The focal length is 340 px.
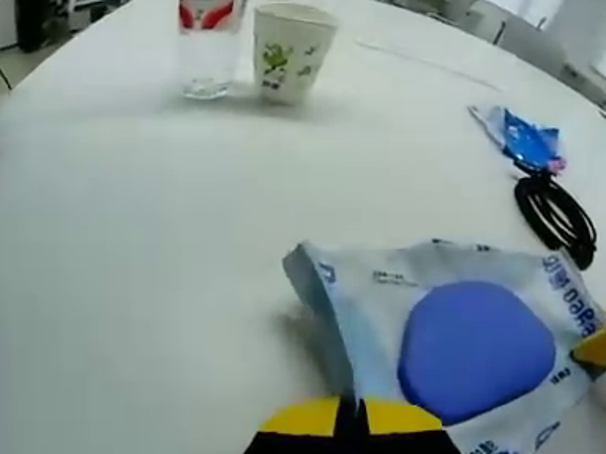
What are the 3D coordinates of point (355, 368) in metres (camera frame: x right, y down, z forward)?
(0.020, 0.055, 0.121)

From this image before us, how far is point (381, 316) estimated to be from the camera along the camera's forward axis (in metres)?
0.148

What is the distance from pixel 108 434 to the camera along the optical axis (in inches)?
4.14

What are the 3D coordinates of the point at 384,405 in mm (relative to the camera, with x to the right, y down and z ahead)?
(25, 57, 94)

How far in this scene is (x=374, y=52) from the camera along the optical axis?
444mm

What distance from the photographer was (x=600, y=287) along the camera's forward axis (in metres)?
0.216

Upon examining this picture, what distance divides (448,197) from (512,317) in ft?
0.370

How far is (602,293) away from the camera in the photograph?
211 mm

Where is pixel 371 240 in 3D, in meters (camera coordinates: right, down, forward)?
(0.041, 0.008, 0.197)

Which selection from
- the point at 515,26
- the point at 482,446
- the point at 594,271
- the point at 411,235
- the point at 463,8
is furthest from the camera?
the point at 463,8

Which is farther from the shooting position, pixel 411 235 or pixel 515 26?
pixel 515 26

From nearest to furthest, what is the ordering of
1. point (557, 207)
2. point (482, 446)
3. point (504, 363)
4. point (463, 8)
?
point (482, 446)
point (504, 363)
point (557, 207)
point (463, 8)

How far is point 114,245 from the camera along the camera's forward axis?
6.48 inches

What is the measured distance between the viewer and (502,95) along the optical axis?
0.489m

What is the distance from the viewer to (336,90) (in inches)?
12.76

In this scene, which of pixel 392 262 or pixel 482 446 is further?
pixel 392 262

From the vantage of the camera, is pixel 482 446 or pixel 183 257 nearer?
pixel 482 446

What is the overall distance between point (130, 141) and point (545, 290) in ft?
1.042

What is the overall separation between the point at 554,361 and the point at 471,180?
0.562ft

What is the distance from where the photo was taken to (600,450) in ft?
0.378

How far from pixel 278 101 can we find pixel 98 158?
0.155 meters

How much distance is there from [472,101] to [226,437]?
484 millimetres

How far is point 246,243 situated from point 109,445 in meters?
0.125
